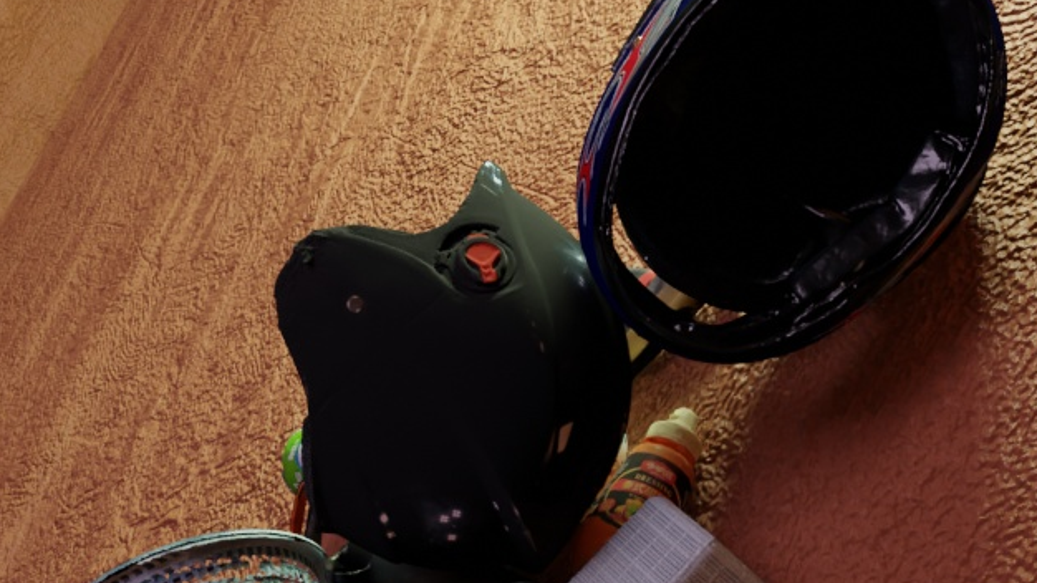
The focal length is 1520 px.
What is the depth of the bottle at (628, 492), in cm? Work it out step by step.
Edges: (682, 407), (575, 570)
Physical span ≈ 13.5 cm
Span in pixels = sqrt((682 - 575)^2 + (570 - 407)^2) = 195 px
Depth = focal length * physical span / span in pixels = 1520 * 13.5 / 195 = 105.2 cm
